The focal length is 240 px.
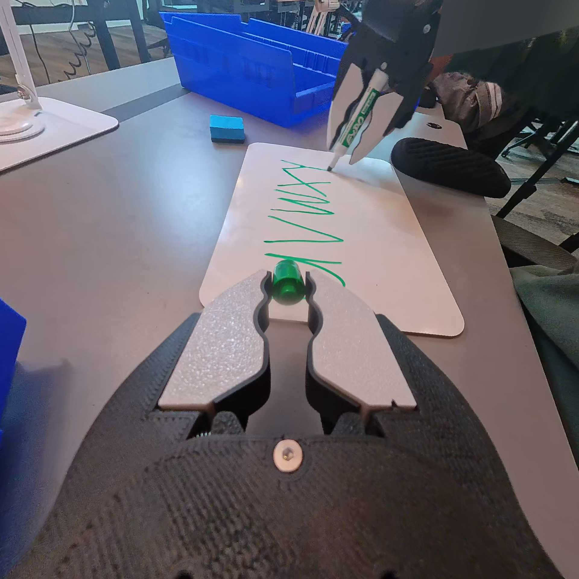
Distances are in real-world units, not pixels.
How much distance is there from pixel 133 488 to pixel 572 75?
49.5 centimetres

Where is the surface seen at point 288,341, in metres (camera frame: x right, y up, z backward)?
(-0.001, -0.039, -0.184)

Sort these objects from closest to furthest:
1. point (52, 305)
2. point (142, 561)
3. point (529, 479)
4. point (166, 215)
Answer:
point (142, 561) < point (529, 479) < point (52, 305) < point (166, 215)

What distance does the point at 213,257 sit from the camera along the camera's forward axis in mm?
226

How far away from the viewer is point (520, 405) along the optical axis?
17.6cm

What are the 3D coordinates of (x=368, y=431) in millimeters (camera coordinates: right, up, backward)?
(21, -38, -64)

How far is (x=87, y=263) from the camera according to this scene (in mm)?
206

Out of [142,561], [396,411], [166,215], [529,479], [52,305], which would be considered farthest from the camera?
[166,215]

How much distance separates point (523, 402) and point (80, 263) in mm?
363

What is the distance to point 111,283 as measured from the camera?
0.645 feet

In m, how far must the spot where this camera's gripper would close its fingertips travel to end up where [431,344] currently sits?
0.139

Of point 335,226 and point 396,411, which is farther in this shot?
point 335,226

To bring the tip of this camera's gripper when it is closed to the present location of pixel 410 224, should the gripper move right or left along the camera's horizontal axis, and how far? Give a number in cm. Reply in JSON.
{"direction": "right", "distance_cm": 14.9}

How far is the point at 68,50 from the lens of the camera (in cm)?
275.5

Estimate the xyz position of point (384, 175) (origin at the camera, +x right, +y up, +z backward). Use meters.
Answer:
(0.144, 0.174, -0.371)

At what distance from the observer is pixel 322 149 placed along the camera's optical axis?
40.4cm

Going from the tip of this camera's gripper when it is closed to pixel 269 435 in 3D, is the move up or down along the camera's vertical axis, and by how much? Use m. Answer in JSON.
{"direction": "down", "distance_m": 0.096}

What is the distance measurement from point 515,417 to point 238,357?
0.209 meters

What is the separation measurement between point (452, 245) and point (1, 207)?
0.469 metres

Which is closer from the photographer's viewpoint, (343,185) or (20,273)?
(20,273)

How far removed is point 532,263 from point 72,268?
0.627 m

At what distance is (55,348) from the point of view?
0.160 metres

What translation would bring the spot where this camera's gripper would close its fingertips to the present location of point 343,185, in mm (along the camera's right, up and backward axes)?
(76, 135, -192)

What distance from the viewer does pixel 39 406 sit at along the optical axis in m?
0.140

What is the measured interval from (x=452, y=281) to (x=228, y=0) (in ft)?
11.534

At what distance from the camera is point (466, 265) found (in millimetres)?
264
